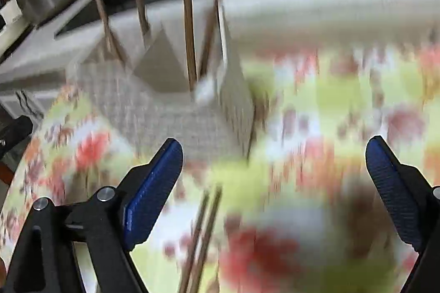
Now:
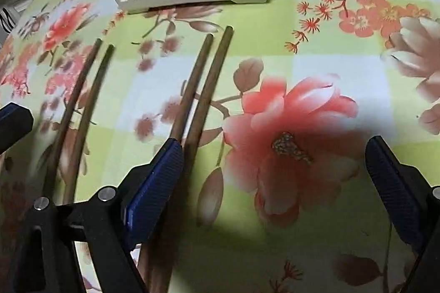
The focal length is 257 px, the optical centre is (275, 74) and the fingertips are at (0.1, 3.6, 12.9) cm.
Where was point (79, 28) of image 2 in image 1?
[105, 160]
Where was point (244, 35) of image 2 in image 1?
[229, 192]
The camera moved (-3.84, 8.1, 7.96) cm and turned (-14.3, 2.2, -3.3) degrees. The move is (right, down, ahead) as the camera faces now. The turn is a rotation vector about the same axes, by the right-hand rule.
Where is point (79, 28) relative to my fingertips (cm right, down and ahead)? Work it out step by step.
Same point in image 1: (105, 160)
Lens distortion: too large to triangulate
Estimated depth ≈ 21.8 cm
Right of the camera ≈ -21.4 cm
Down from the camera ≈ -5.0 cm
From the fingertips = (right, down, depth) - fingertips = (-21.4, -5.0, 21.8) - (0.1, 3.6, 12.9) = (-21.5, -8.6, 8.9) cm
Would closing now pinch that exact spot? no
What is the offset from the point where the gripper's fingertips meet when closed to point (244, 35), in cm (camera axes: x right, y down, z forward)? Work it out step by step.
Same point in image 1: (229, 192)
Lens distortion: too large to triangulate
Estimated depth ≈ 17.5 cm
Right of the camera = (x - centre x) · depth / focal length = (244 - 275) · 17.5 / 257 = -2.1 cm
Down from the camera = (y - centre y) · depth / focal length = (35 - 74) · 17.5 / 257 = -2.7 cm
From the fingertips = (right, down, depth) - fingertips = (-2.1, -2.7, 17.5) - (0.1, 3.6, 12.9) = (-2.2, -6.3, 4.6) cm
Would closing now pinch that exact spot? no
